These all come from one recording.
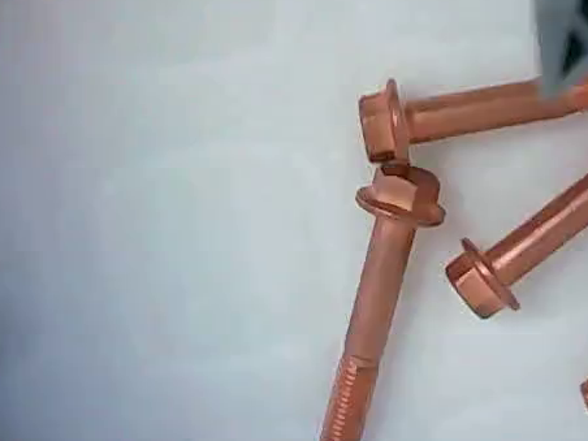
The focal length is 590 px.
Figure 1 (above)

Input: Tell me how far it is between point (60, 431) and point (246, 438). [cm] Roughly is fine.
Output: 8
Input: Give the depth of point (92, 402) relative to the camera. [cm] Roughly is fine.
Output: 27
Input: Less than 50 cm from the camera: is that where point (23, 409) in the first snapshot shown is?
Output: yes
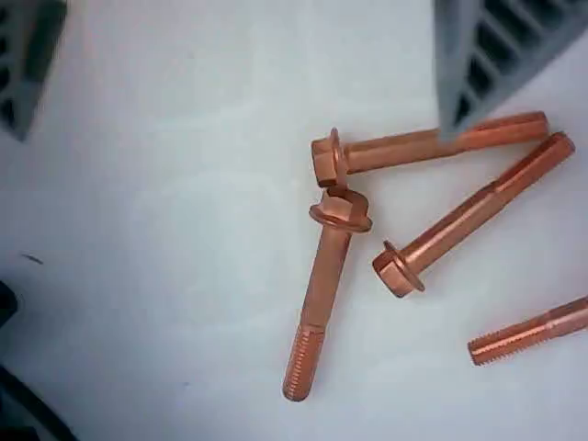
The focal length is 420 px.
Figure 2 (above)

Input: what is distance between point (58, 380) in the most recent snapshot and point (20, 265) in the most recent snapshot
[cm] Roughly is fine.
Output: 7
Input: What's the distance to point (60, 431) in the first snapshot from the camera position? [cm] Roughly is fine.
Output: 27
